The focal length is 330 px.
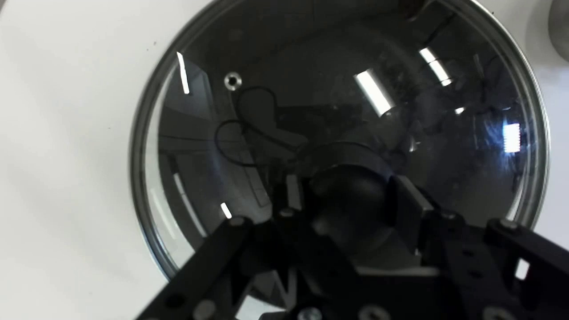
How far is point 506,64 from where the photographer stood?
7.85 inches

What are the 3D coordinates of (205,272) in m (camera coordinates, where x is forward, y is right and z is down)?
(0.094, -0.023, 0.032)

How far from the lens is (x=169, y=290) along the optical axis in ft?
0.285

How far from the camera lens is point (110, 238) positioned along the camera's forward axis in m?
0.373

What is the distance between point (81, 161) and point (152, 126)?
194 mm

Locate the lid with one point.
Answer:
[311,110]

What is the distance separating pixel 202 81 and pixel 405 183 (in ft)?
0.477

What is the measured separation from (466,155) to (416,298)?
0.542ft

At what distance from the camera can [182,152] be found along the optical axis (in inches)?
8.89

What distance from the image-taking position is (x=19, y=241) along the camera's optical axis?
0.380 m

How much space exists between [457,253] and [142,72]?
324 mm

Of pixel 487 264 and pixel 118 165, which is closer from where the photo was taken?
pixel 487 264

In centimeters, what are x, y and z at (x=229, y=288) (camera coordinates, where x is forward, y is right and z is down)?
(9.8, -1.7, 3.8)

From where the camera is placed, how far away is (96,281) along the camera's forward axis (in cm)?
38.7

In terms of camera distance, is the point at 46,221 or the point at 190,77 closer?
the point at 190,77

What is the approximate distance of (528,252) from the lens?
106 mm

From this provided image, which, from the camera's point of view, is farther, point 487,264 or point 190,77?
point 190,77

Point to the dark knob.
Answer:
(351, 191)

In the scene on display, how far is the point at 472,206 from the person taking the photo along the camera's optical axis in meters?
0.219
